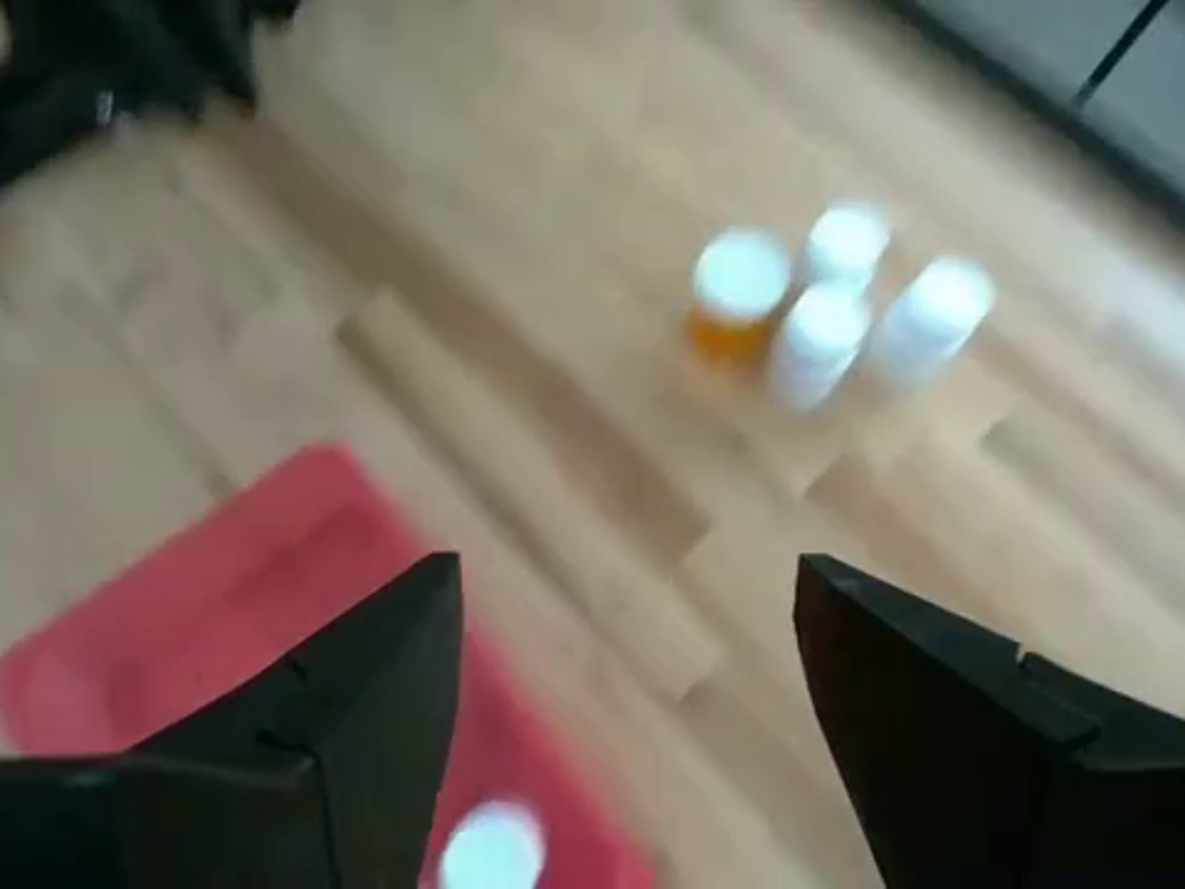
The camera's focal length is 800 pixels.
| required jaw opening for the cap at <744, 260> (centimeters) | 4.7 |
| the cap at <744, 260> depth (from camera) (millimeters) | 395 |
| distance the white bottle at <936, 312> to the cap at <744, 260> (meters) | 0.094 |
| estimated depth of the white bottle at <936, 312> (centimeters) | 37.8 |
